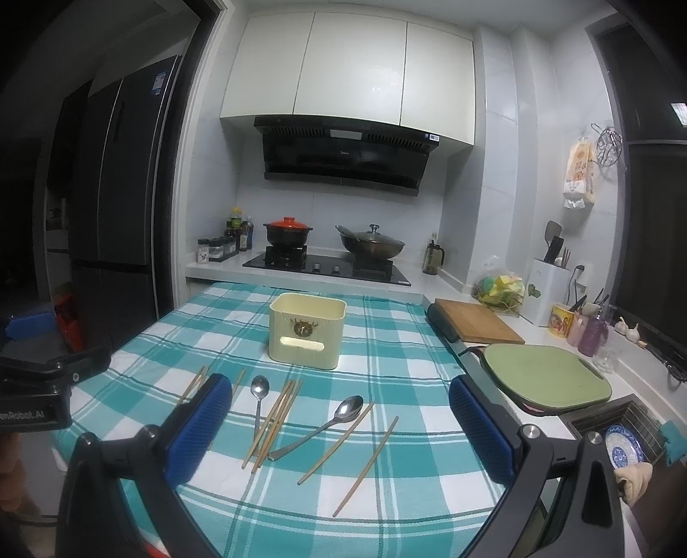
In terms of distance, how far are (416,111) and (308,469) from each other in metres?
1.347

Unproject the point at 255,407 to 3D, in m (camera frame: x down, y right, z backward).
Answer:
(0.195, -0.147, -0.419)

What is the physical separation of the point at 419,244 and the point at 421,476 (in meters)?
1.404

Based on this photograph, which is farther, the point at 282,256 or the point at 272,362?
the point at 282,256

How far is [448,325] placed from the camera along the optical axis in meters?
0.724

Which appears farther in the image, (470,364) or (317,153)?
(317,153)

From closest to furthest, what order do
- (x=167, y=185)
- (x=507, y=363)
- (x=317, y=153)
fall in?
(x=507, y=363)
(x=167, y=185)
(x=317, y=153)

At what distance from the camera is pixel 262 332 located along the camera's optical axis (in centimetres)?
68.9

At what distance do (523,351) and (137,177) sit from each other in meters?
1.576

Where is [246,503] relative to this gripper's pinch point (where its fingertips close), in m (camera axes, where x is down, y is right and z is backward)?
(0.219, -0.115, -0.109)

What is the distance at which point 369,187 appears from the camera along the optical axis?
4.732ft

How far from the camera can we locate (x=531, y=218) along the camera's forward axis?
0.854m

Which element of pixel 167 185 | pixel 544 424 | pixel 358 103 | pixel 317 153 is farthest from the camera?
pixel 317 153

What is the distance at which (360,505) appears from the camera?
260 millimetres

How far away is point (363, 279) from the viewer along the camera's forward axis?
1.116 metres

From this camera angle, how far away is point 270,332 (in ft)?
1.837

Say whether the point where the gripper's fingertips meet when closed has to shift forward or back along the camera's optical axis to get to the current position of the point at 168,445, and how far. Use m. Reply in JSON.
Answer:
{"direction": "back", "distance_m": 0.069}

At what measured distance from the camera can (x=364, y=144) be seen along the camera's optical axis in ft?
3.883

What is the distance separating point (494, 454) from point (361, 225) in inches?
60.01

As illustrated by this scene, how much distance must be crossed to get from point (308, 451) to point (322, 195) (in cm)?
138.8

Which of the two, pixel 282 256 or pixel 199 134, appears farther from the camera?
pixel 282 256

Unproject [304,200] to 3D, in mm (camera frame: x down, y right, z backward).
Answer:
(-570, -202, -1474)

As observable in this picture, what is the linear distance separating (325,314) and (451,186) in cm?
115.8

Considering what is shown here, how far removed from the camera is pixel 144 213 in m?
0.885

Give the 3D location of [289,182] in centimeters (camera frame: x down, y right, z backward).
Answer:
(-67.7, -29.2, -144.1)

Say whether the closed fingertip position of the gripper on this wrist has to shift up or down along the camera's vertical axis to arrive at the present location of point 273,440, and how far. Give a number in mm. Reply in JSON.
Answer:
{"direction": "down", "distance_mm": 183}

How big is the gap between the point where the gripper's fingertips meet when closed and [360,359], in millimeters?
510
